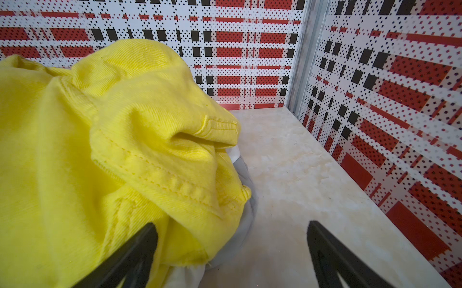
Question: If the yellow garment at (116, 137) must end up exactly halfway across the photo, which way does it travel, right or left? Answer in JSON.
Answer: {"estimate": "right"}

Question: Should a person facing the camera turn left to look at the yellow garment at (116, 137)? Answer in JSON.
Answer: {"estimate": "no"}

